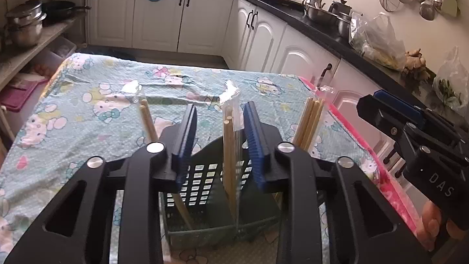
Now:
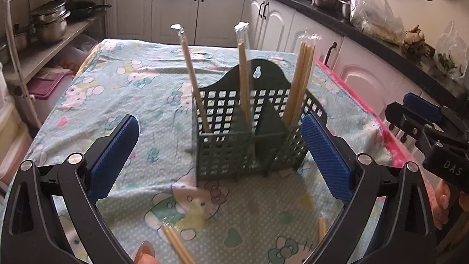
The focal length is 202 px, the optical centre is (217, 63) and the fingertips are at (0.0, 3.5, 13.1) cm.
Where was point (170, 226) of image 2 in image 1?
out of view
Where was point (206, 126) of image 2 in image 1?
[178, 202]
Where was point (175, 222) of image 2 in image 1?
out of view
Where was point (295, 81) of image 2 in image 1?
[296, 140]
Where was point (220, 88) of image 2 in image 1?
[197, 161]
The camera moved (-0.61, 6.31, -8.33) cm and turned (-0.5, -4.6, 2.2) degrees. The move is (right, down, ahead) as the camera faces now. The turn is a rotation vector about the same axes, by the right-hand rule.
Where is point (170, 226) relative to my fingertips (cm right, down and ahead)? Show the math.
In image 1: out of view, so can't triangulate
Depth ≈ 18.2 cm
Right of the camera ≈ -5.8 cm
Down from the camera ≈ 20.0 cm
From the fingertips = (right, down, depth) - fingertips = (-5.8, 20.0, 18.2) - (0.0, 3.5, 13.1) = (-5.8, 16.5, 5.1) cm
Would the fingertips close on that exact spot? no
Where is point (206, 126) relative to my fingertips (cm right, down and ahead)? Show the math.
In image 1: (178, 202)
Lens distortion: too large to triangulate
Depth ≈ 26.0 cm
Right of the camera ≈ -1.5 cm
Down from the camera ≈ 8.5 cm
From the fingertips = (right, down, depth) - fingertips = (-1.5, 8.5, 26.0) - (0.0, 3.5, 13.1) = (-1.5, 5.0, 12.9) cm
Would the fingertips close on that exact spot? no
